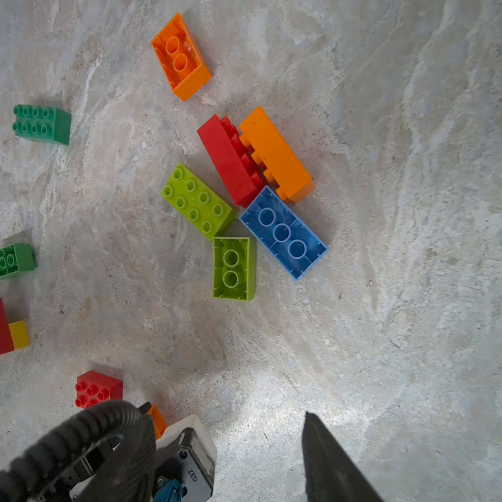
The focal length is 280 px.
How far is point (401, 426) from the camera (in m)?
0.209
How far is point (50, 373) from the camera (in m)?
0.363
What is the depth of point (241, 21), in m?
0.238
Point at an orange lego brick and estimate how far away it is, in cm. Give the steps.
Position in the image: (174, 44)
Edge pixels: (161, 67), (198, 48)
Apparent span = sqrt((198 - 161)^2 + (67 - 48)^2) = 42 px
Physical span: about 3.5 cm
Depth = focal length * physical span / apparent span = 280 * 3.5 / 42 = 23.3 cm
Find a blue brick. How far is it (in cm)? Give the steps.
Position in the image: (268, 218)
Edge pixels: (252, 202), (312, 265)
Apparent span = sqrt((312 - 252)^2 + (265 - 202)^2) = 87 px
Physical span: about 6.5 cm
Depth = focal length * physical span / apparent span = 280 * 6.5 / 87 = 20.9 cm
